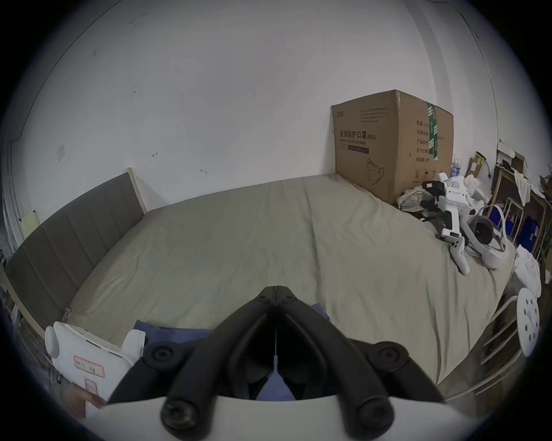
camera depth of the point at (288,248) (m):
0.455
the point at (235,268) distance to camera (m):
0.408
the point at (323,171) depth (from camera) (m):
1.113
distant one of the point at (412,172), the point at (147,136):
point at (147,136)
